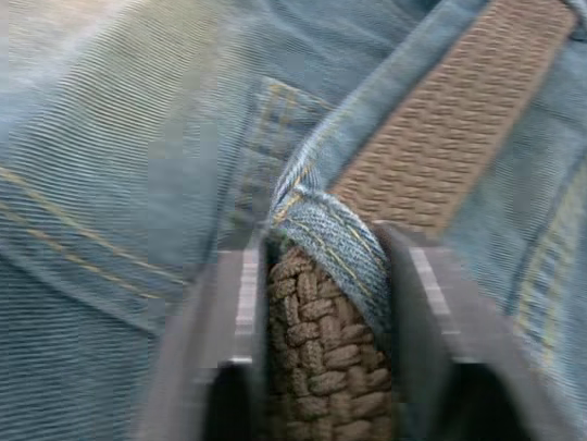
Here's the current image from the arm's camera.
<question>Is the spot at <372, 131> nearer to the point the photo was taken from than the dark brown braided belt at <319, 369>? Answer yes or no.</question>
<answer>No.</answer>
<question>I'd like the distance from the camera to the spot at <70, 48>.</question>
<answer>109 millimeters.</answer>
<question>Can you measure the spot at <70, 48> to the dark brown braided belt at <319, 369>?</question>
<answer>101 millimeters.</answer>
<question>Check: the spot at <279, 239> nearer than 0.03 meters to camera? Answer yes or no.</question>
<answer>No.</answer>
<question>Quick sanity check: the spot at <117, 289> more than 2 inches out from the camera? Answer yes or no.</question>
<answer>Yes.</answer>
